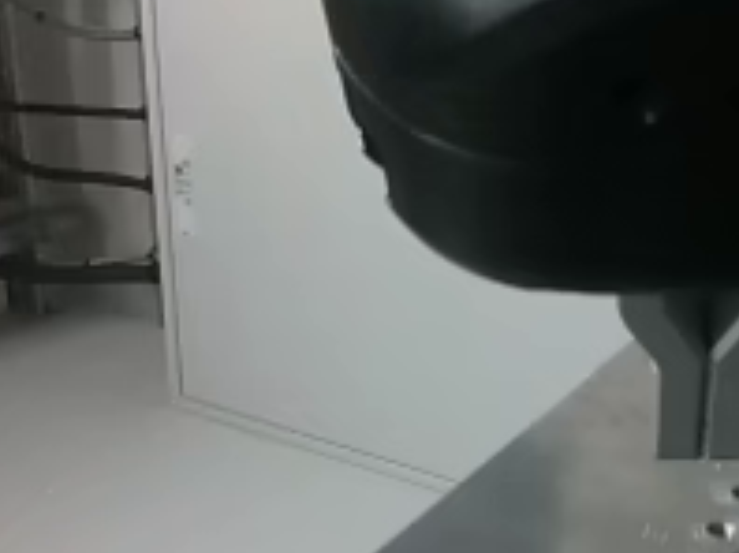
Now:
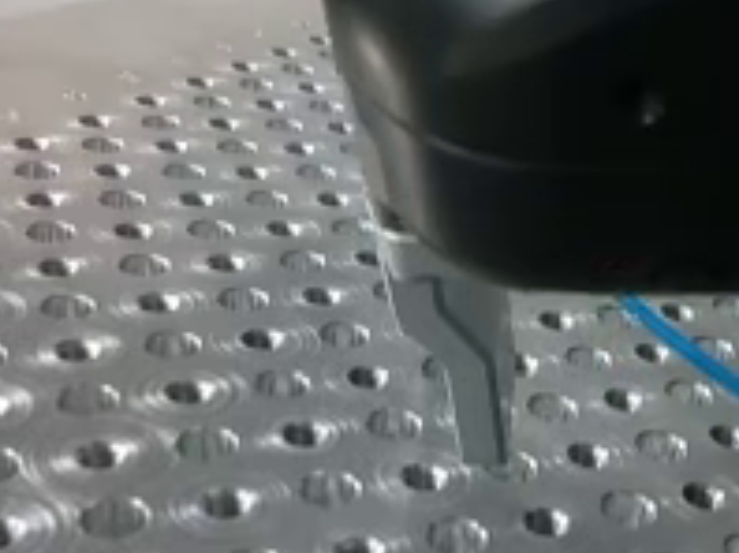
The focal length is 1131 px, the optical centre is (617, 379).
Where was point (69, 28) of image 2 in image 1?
[556, 459]
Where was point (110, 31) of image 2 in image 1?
[596, 459]
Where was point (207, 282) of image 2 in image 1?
out of view
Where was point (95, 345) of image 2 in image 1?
out of view
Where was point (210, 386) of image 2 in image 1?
out of view
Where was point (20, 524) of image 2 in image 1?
out of view
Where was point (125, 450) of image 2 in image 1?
out of view
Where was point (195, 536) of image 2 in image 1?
out of view
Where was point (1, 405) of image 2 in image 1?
out of view
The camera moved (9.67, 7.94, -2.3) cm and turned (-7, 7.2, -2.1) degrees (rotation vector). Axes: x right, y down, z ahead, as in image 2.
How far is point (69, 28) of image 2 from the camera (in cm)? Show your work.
Match in image 1: (556, 459)
Lens distortion: small
With the camera's turn undone = (556, 459) rotated by (7, -7.2, 2.1) degrees = (411, 316)
Shift in x = 411 − 69 = 342 px
Pixels from centre = 411 − 617 = -206 px
Depth = (focal length × move right − pixels from centre × move ahead) ÷ shift = (1131 × 9.67 − (-206) × (-2.3)) ÷ 342 = (10936.77 − 473.8) ÷ 342 = 10462.97 ÷ 342 = 30.6 cm
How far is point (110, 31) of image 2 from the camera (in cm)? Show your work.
Match in image 1: (596, 459)
Lens distortion: small
With the camera's turn undone = (596, 459) rotated by (7, -7.2, 2.1) degrees = (452, 317)
Shift in x = 452 − 110 = 342 px
Pixels from centre = 452 − 617 = -165 px
Depth = (focal length × move right − pixels from centre × move ahead) ÷ shift = (1131 × 9.67 − (-165) × (-2.3)) ÷ 342 = (10936.77 − 379.5) ÷ 342 = 10557.27 ÷ 342 = 30.9 cm
